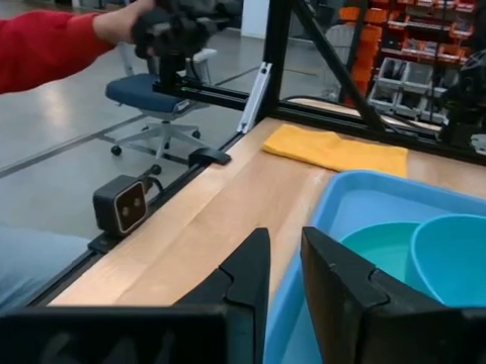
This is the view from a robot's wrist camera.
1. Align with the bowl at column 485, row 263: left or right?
Right.
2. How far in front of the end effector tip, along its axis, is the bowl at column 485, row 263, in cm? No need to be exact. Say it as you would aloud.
Twelve centimetres.
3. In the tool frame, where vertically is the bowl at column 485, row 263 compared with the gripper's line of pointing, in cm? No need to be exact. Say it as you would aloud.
Down nine centimetres.
